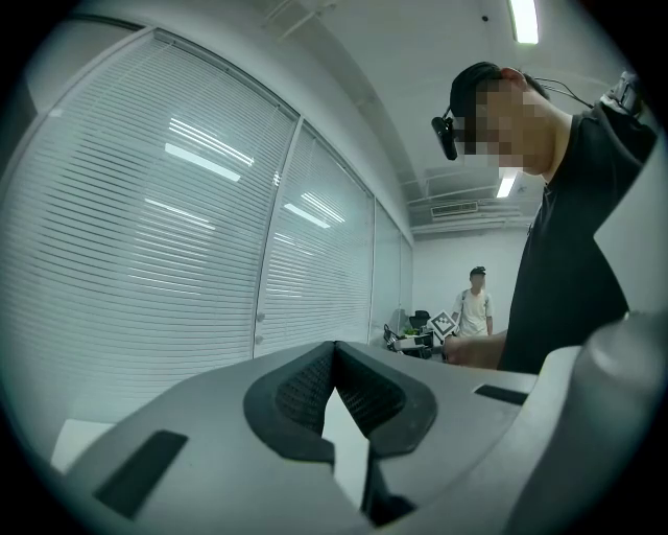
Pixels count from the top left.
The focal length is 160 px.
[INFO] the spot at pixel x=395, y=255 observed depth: 90.4 in
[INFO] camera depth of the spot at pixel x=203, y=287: 19.3 in
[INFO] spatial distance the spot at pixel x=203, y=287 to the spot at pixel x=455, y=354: 33.9 in
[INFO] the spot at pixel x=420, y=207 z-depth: 122.5 in
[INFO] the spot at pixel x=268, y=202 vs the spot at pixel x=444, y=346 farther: the spot at pixel x=268, y=202
